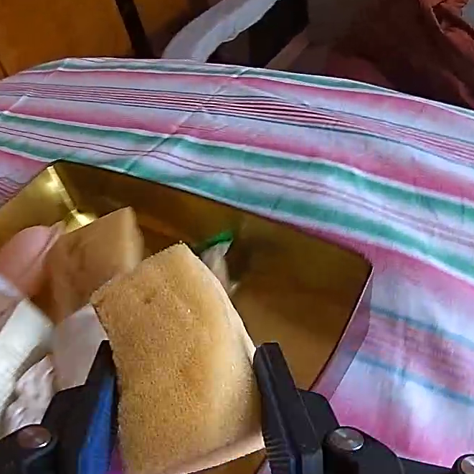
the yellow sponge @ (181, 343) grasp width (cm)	3.4
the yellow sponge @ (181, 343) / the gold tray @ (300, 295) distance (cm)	17.0
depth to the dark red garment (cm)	55.3
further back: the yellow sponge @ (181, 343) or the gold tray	gold tray
